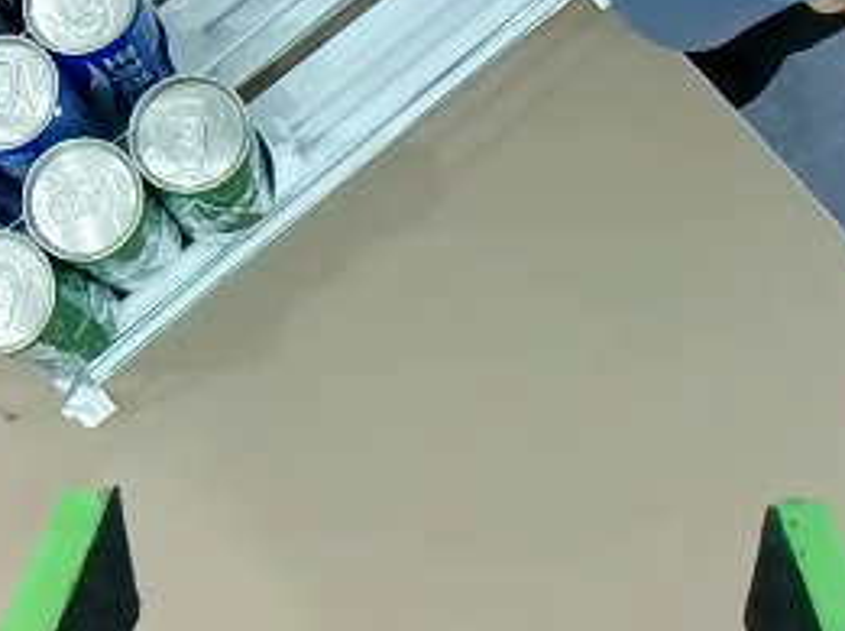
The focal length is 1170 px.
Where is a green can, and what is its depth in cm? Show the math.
Pixel: (199, 143)
Edges: (150, 182), (255, 130)
Span in pixels = √((255 − 150)² + (182 − 130)²) = 117 px
Actual span ≈ 4.9 cm
Depth = focal length × actual span / span in pixels = 1170 × 4.9 / 117 = 49.0 cm
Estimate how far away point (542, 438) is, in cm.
59.9
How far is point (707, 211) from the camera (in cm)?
62.9
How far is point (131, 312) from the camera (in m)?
0.591
